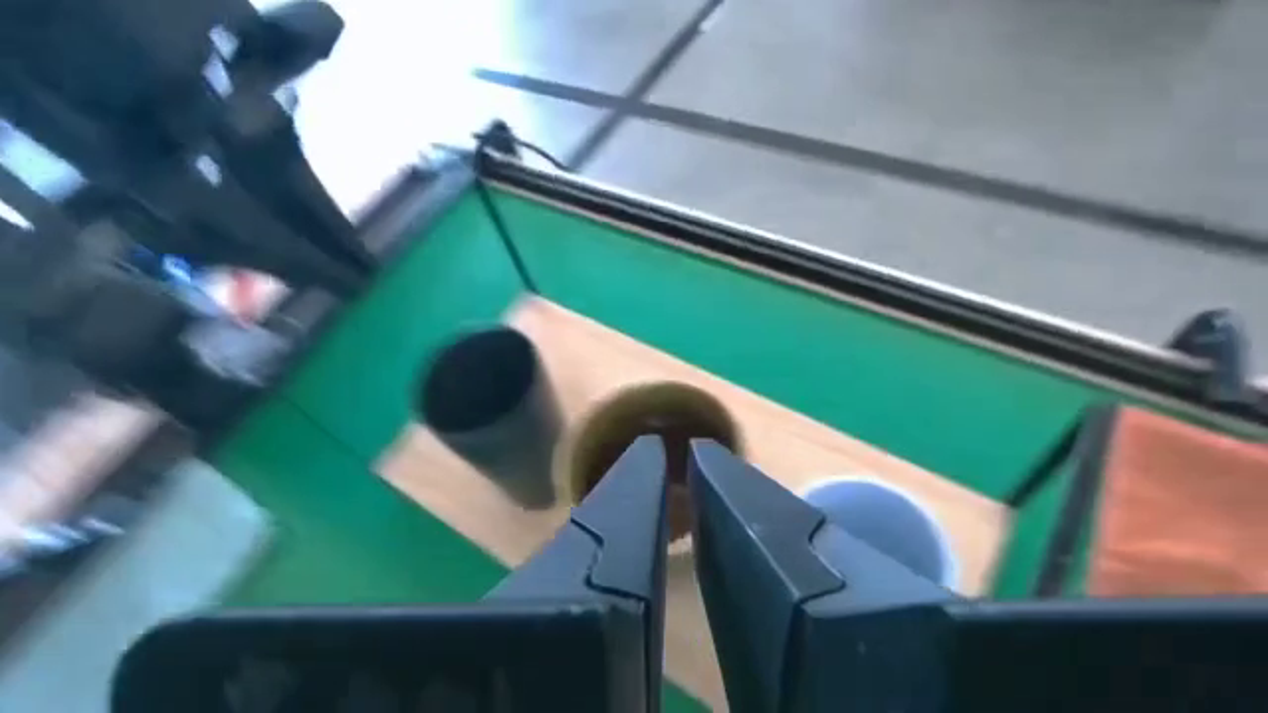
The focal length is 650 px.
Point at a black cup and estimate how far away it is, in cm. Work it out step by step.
Position in the image: (518, 416)
Opposite edges: (468, 460), (542, 366)
Apparent span = √((542 − 468)² + (460 − 366)²) = 120 px
Actual span ≈ 7.2 cm
Depth = focal length × actual span ÷ apparent span = 650 × 7.2 ÷ 120 = 39.0 cm
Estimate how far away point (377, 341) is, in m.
0.64
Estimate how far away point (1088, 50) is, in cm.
201.6
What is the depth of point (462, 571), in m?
0.49
